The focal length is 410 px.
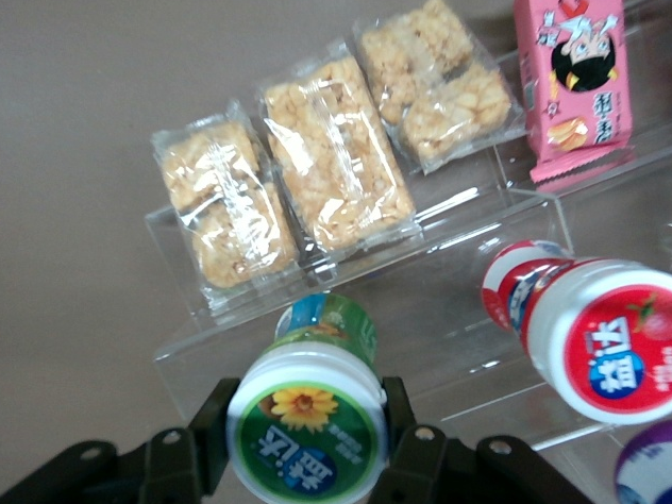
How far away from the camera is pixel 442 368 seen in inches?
12.38

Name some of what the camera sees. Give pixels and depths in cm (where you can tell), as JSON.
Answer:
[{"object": "purple lid", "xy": [650, 475], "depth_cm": 14.4}, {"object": "clear acrylic stand", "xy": [442, 227]}, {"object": "pink pack", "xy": [574, 72], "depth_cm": 21.7}, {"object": "green gum", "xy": [306, 422], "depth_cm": 13.0}, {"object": "red-lidded bottle", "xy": [617, 342], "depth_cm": 13.3}]

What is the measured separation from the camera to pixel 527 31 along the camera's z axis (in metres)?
0.224

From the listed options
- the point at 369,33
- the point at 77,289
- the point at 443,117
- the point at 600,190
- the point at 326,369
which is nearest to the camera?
the point at 326,369

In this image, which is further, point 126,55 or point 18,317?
point 18,317

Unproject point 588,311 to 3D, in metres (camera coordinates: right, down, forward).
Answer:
(0.082, 0.019, 0.132)

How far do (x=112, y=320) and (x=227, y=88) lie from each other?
0.200 metres

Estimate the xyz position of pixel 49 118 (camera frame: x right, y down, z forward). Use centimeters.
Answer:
(-21.3, -9.9, 30.3)

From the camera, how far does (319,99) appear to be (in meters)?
0.245

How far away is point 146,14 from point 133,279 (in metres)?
0.193

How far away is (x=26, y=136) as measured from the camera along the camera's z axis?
1.003 ft

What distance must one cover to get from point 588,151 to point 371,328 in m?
0.163

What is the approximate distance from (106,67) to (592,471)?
18.93 inches

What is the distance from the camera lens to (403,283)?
0.306 metres

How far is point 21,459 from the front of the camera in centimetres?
34.3

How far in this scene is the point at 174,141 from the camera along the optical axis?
0.255m

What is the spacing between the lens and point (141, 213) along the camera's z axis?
1.016ft

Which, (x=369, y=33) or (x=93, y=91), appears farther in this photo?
(x=93, y=91)
